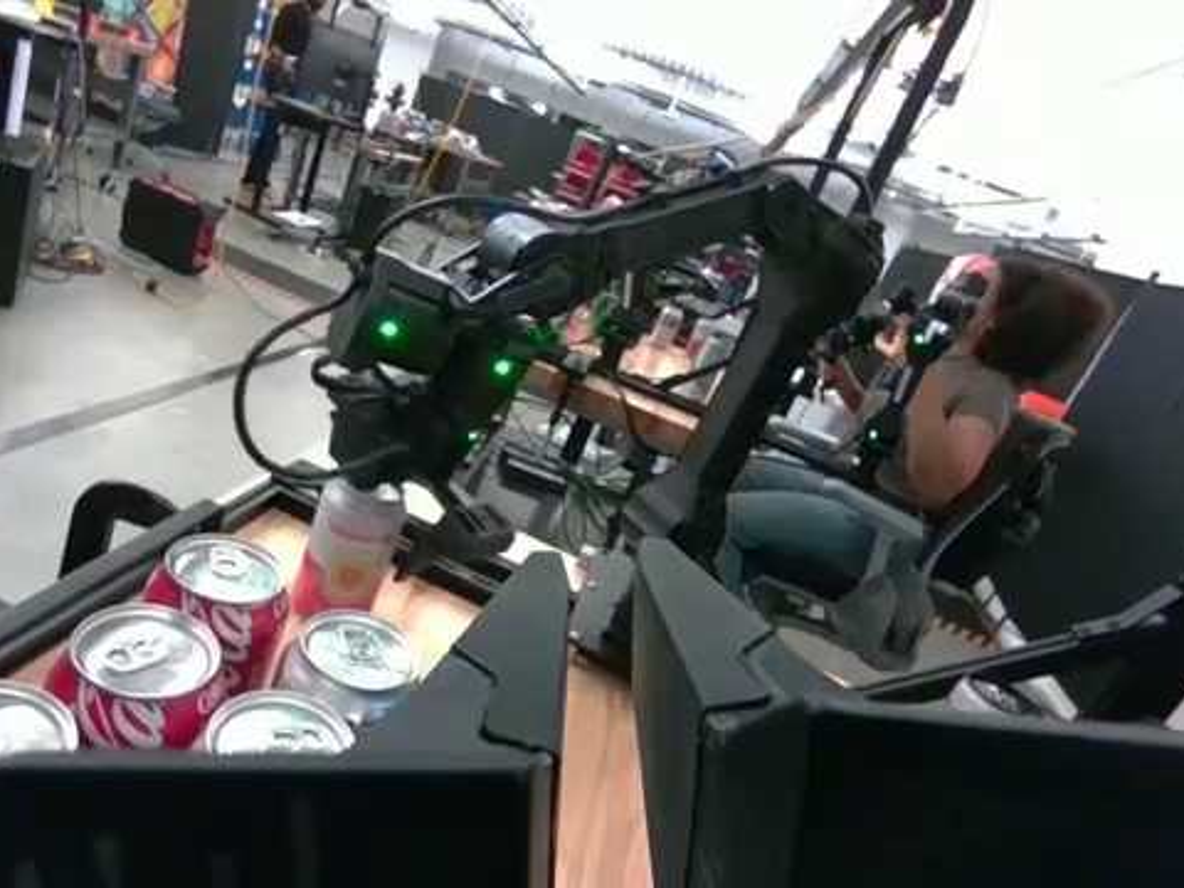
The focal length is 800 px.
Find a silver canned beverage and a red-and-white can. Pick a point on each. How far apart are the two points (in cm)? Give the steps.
Silver canned beverage: at (272, 719), depth ≈ 29.7 cm
Red-and-white can: at (134, 674), depth ≈ 29.2 cm
Offset across the image ≈ 5.3 cm
Depth offset = 29.7 - 29.2 = 0.5 cm
Distance = √(offset across the image² + depth offset²) = √(5.3² + 0.5²) = 5.3 cm
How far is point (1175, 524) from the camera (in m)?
2.906
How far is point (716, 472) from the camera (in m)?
0.666
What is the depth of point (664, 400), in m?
1.805
